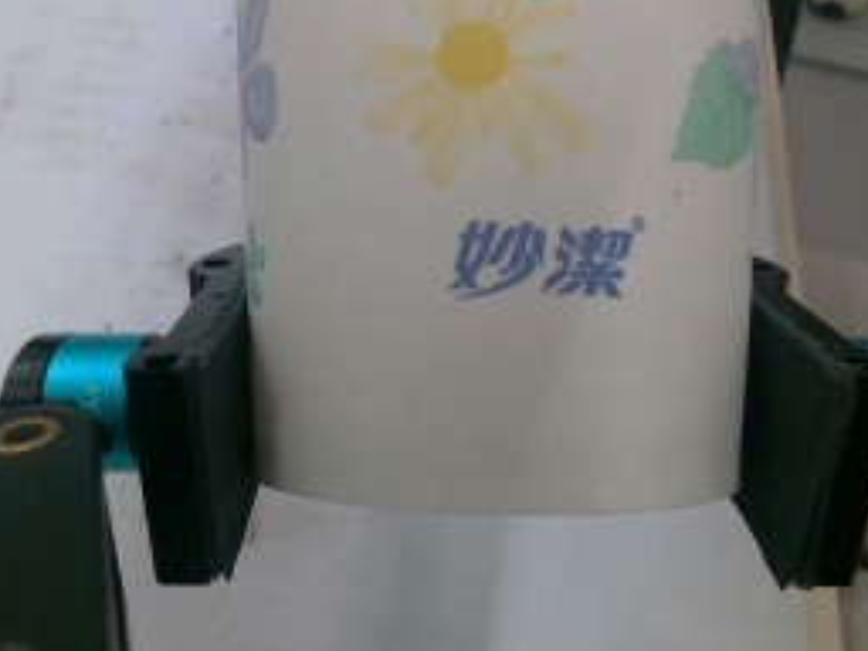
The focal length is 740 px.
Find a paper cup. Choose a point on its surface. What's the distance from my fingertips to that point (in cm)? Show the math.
Where the fingertips would meet: pixel (476, 336), depth ≈ 11.4 cm
Paper cup: pixel (500, 25), depth ≈ 5.7 cm
Forward = object depth − fingertip depth = 5.7 − 11.4 = -5.7 cm
Right of the fingertips ≈ -0.3 cm
Down from the fingertips ≈ -2.8 cm
Distance = √(forward² + right² + down²) = √((-5.7)² + (-0.3)² + (-2.8)²) = 6.4 cm
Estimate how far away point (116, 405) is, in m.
0.070
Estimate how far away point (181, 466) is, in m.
0.064
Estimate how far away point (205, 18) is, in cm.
27.4
